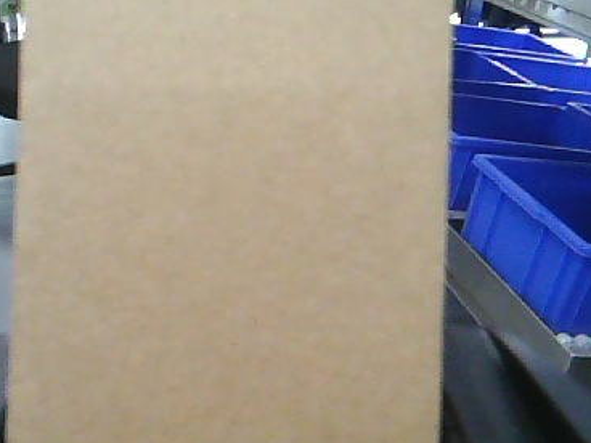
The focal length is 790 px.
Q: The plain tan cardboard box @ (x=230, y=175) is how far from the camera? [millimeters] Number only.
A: 83
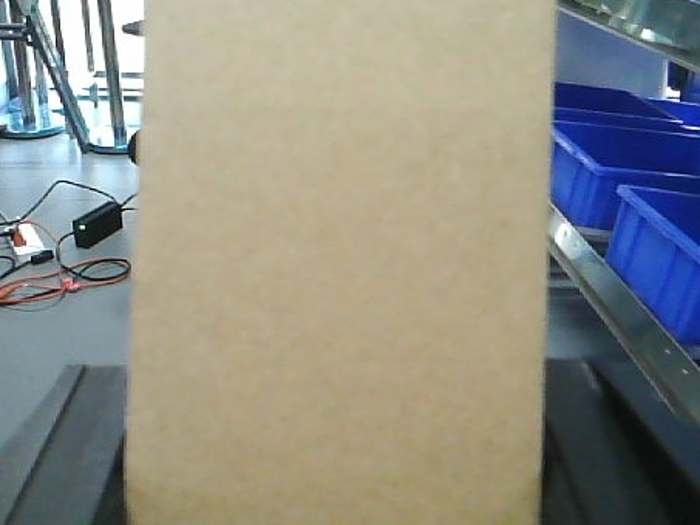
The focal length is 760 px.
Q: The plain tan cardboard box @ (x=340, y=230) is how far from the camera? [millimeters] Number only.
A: 84
